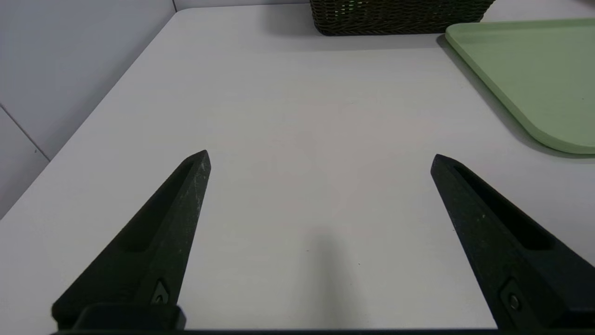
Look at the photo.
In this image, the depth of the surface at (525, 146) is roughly 256mm.
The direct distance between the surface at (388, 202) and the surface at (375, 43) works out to 283mm.
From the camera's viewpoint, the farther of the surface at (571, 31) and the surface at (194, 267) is the surface at (571, 31).
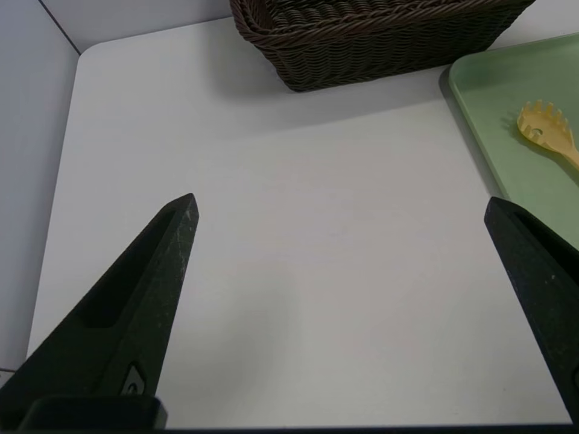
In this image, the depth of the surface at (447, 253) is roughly 319mm.
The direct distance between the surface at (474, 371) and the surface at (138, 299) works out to 271mm.
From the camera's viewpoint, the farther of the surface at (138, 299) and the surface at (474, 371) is the surface at (474, 371).
